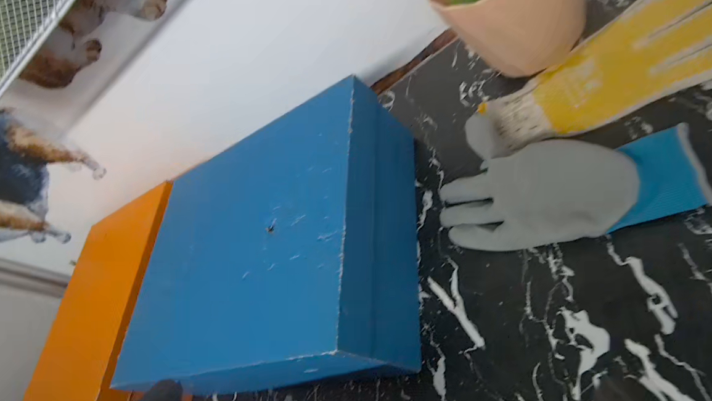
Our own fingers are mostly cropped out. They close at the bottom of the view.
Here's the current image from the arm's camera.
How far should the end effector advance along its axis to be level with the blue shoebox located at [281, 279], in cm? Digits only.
21.2
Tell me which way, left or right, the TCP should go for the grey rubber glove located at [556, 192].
right
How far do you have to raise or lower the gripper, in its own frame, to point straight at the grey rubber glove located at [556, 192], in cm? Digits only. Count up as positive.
-8.3
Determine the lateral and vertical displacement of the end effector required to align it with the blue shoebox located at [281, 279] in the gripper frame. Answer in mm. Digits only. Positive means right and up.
-96, -154
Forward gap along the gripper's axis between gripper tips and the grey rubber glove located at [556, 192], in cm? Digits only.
22.9
